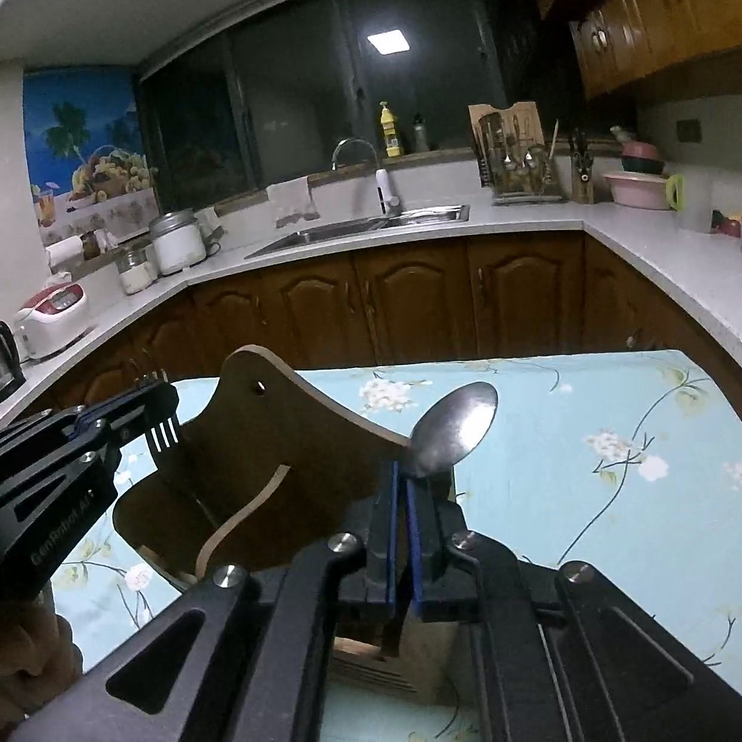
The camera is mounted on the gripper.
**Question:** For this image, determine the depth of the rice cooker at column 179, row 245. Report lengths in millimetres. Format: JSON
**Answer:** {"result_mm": 1478}

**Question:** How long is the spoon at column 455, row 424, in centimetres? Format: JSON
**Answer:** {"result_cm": 3.8}

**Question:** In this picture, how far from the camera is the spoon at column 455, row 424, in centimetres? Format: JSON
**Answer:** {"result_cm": 11.2}

